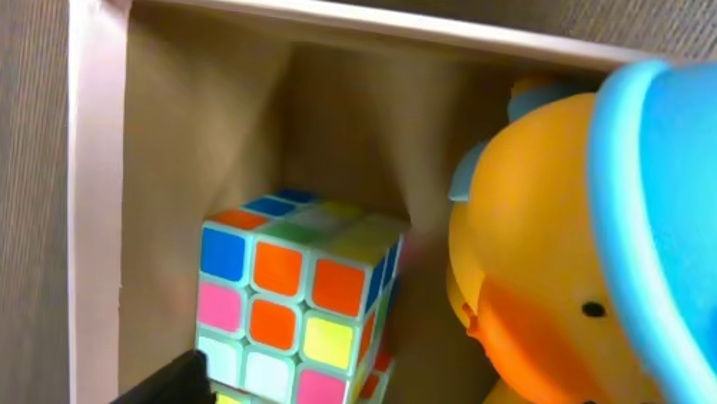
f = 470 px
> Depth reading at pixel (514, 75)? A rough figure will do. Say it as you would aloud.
one hundred fifty-seven millimetres
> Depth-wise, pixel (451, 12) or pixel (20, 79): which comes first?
pixel (451, 12)
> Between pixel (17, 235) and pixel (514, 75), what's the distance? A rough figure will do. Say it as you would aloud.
two hundred sixty-five millimetres
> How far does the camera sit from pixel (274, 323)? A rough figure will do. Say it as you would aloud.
one hundred forty-five millimetres
